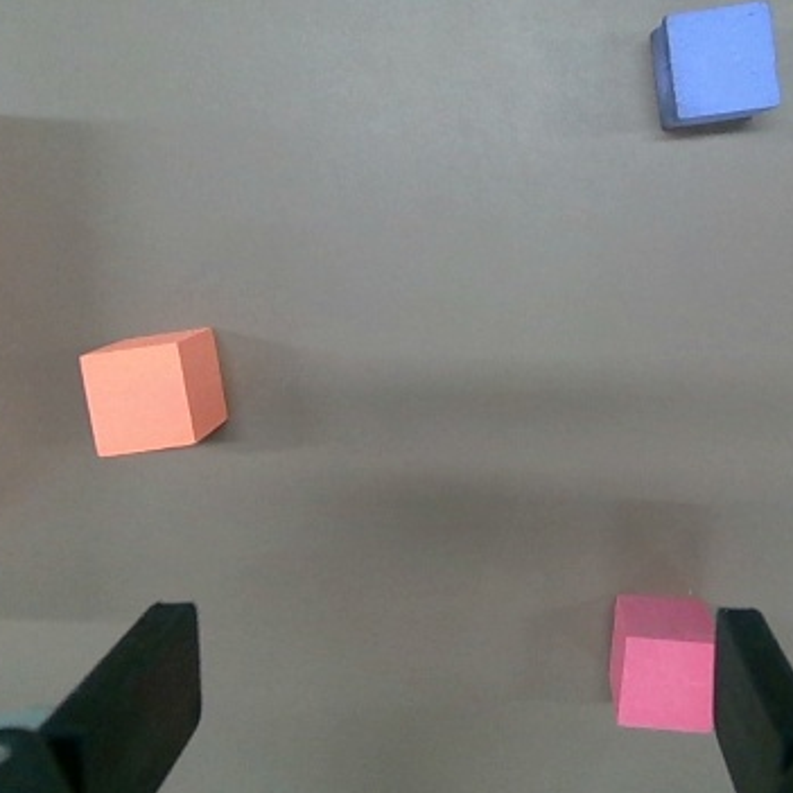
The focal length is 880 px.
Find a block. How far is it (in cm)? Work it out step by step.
Location: (154, 387)
Opposite edges: (89, 404), (223, 381)
Apparent size = sqrt((223 - 89)**2 + (404 - 381)**2) = 136 px
True size ~ 8.0 cm
Depth = focal length * true size / apparent size = 880 * 8.0 / 136 = 51.8 cm
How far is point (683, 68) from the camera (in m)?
0.489
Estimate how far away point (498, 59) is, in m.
0.549
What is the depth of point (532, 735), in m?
0.597
